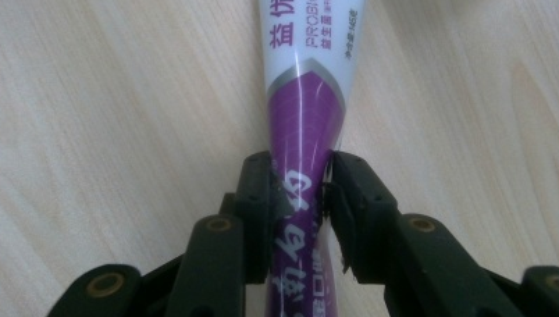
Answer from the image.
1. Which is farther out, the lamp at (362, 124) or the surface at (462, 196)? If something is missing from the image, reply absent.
absent
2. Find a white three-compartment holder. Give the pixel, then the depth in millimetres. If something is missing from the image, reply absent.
absent
